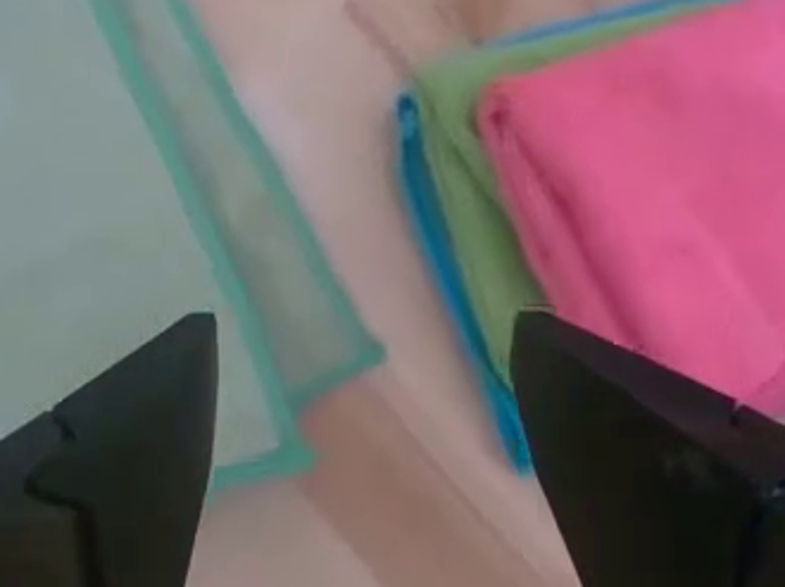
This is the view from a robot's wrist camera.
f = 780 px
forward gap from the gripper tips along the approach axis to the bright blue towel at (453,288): 11.8 cm
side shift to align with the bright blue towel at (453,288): 3.8 cm to the right
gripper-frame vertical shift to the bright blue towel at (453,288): 5.2 cm down
